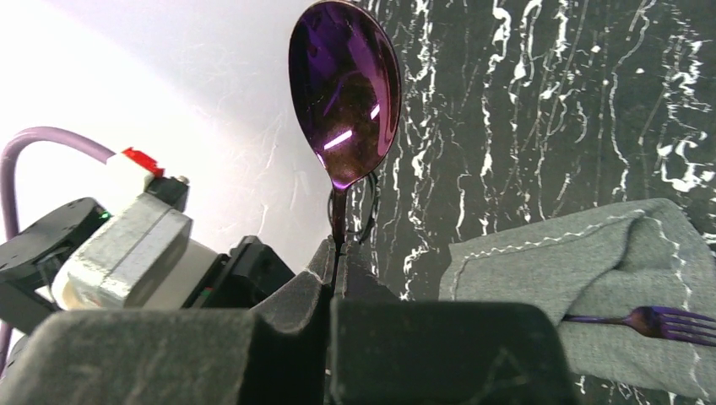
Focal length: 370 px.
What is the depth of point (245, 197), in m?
0.678
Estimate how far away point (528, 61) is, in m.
0.402
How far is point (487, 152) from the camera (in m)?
0.441
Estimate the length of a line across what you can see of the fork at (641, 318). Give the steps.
Actual span ≈ 2.2 cm
Edges: (639, 333), (643, 306)
Apparent span = √((643 − 639)² + (333 − 306)²) = 27 px
